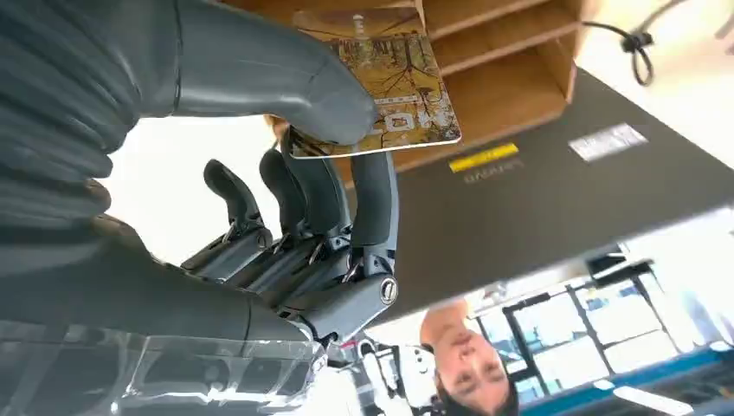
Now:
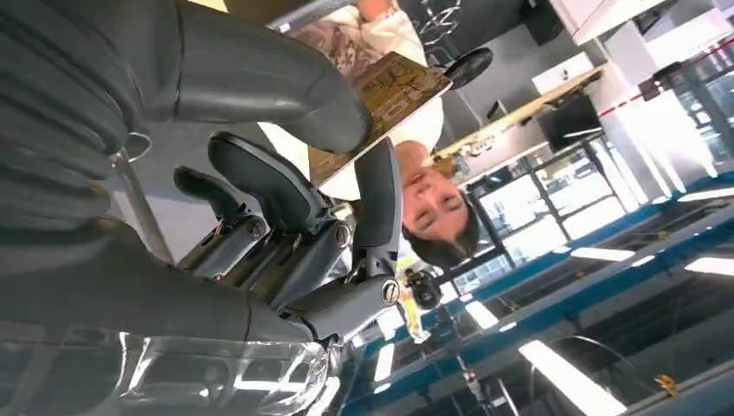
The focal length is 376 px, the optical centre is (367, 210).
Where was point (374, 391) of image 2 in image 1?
out of view
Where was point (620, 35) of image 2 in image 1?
hidden
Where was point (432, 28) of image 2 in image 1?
hidden
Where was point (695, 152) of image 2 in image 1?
out of view
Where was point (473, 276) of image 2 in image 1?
hidden
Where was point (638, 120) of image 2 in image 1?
[690, 257]
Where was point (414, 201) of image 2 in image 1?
[455, 360]
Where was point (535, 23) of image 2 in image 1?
hidden
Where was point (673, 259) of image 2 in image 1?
out of view
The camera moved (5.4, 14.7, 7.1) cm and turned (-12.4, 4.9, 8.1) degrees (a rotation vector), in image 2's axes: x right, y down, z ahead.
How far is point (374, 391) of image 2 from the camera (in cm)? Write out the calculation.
Same point in image 1: out of view, so can't triangulate
Estimated depth: about 429.4 cm
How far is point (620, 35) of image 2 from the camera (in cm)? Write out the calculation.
Same point in image 1: hidden, so can't triangulate
Estimated depth: about 243.8 cm
